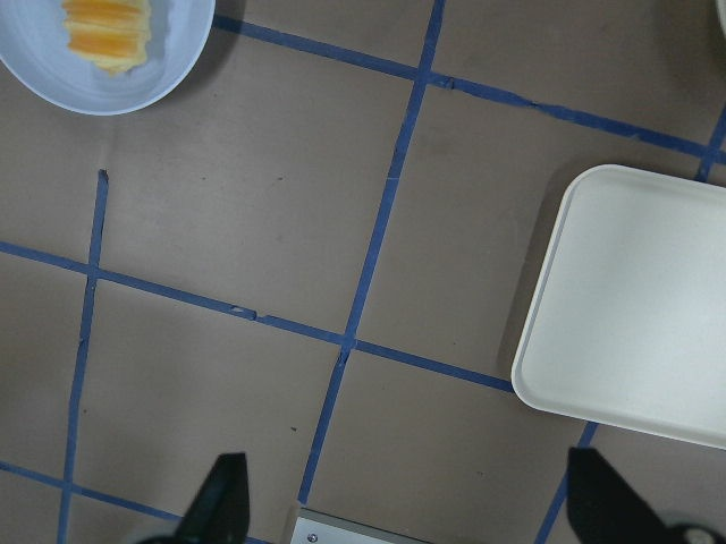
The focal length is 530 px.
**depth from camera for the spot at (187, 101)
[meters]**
0.441

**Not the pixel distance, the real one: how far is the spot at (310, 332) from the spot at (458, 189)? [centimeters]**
18.4

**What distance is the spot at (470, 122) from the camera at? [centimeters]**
42.6

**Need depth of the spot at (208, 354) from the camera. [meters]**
0.498

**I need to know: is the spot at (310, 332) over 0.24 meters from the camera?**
Yes

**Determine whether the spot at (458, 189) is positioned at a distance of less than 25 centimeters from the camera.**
No

